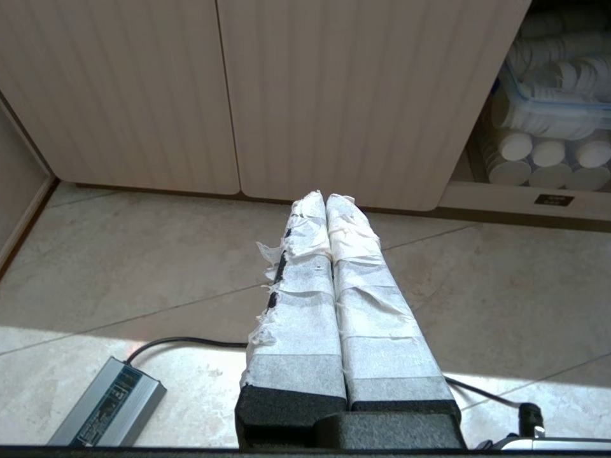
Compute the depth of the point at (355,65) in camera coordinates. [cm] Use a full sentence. Looking through the camera, the point at (355,65) is about 63.2 centimeters away.
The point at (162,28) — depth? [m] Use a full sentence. The point at (162,28) is at a depth of 0.605 meters.
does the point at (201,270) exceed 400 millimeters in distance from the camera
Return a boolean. true
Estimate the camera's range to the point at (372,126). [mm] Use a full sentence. From the viewpoint of this photo, the point at (372,126) is 724 millimeters away.
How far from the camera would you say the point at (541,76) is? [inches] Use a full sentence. Looking through the camera, the point at (541,76) is about 31.7 inches away.
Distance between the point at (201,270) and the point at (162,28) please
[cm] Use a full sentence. As the crow flies, the point at (201,270) to the point at (162,28) is 44.7 centimeters.
